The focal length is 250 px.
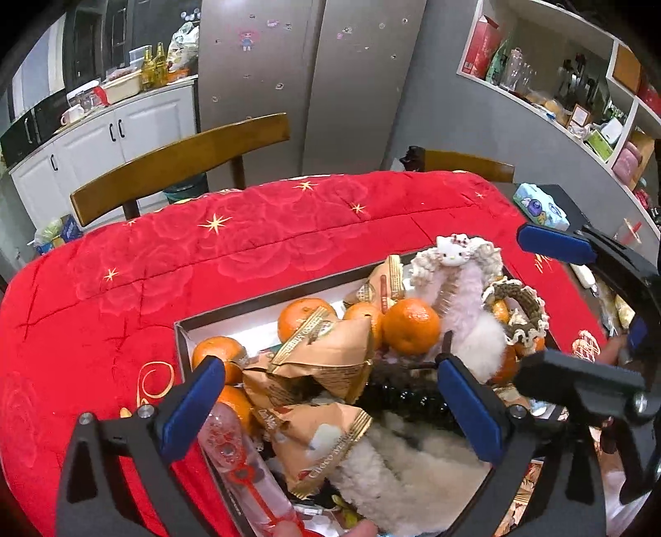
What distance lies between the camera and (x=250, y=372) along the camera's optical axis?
127 millimetres

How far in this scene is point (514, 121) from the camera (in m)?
0.59

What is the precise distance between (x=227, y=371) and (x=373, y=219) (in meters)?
0.24

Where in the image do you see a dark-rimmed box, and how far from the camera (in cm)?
[181, 330], 14.8 cm

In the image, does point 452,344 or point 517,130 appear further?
point 517,130

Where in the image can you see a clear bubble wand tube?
(239, 466)

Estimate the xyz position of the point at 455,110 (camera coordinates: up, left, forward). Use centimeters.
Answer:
(72.3, -52.3, 78.7)

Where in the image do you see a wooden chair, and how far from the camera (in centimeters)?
(178, 160), 41.2 centimeters

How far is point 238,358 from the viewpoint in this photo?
0.477ft

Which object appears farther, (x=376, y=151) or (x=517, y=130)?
(x=376, y=151)

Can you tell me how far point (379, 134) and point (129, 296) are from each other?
1.26m

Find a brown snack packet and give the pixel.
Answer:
[331, 355]

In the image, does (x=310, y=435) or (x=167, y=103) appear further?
(x=167, y=103)

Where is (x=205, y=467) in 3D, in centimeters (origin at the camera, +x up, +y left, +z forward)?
(-12.5, 8.5, 12.2)

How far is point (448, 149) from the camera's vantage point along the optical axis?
2.996 feet

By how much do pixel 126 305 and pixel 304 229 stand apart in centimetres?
20.2

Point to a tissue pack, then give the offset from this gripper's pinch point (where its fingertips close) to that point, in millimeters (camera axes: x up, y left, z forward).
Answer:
(538,207), offset (206, -467, 278)

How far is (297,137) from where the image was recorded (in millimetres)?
960

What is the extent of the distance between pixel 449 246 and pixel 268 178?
3.597 ft

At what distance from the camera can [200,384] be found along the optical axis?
83mm

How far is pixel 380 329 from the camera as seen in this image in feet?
0.53

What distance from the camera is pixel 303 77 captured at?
0.74 m
